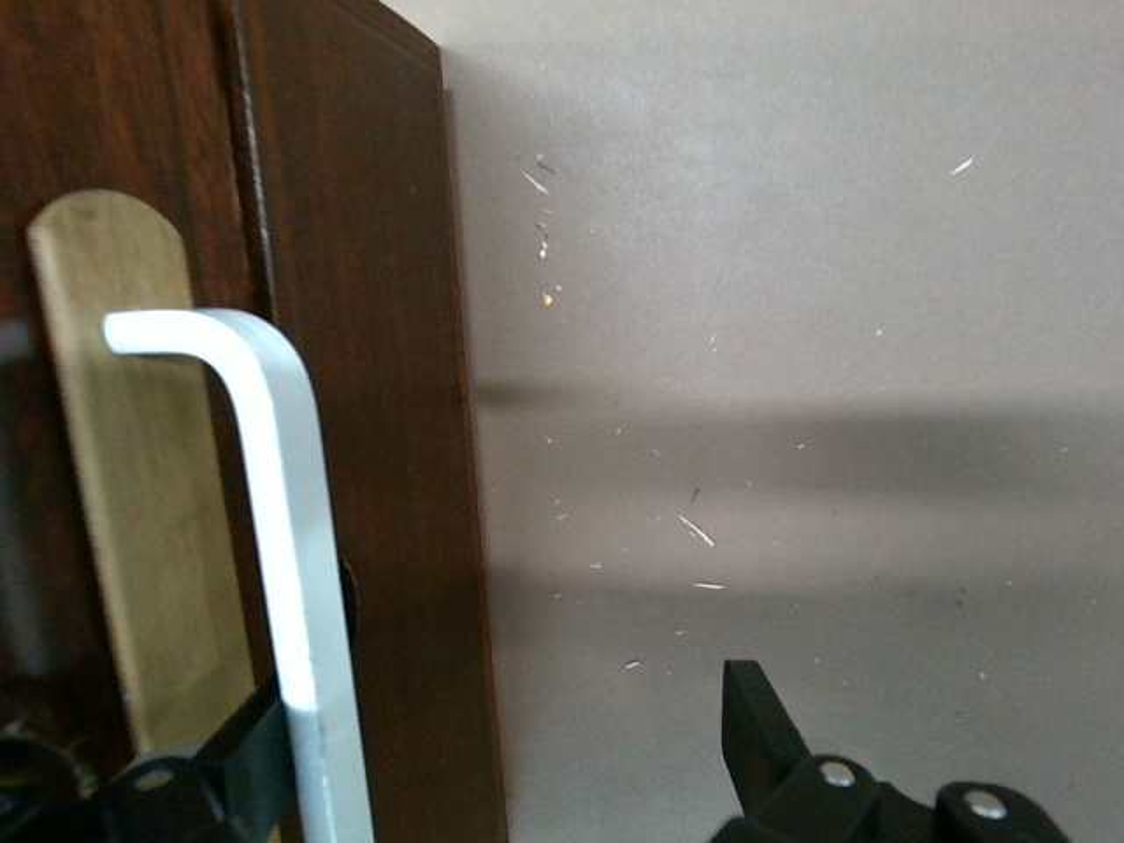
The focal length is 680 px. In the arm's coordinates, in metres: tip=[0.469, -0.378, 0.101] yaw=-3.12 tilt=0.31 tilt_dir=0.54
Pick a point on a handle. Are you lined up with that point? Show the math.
Handle: at (290, 580)
Spot straight below the gripper: (617, 521)
Gap right in the picture: about -0.027 m
Gap up in the picture: about 0.046 m, ignoring height (the point only appears below the landing spot because of the viewpoint)
Picture right, in the arm's axes = (cos(yaw), sin(yaw)) = (cos(-3.12), sin(-3.12)) = (-1.000, -0.022)
Picture up, in the arm's axes = (-sin(yaw), cos(yaw)) = (0.022, -1.000)
Move = gap right * picture right + gap up * picture up = -0.027 * (-1.000, -0.022) + 0.046 * (0.022, -1.000) = (0.028, -0.045) m
Target = tip + move = (0.469, -0.378) + (0.028, -0.045) = (0.497, -0.423) m
Length of the move = sqrt(0.028^2 + (-0.045)^2) = 0.053 m
Lined up (within 0.02 m)? 0.053 >= 0.02, so no
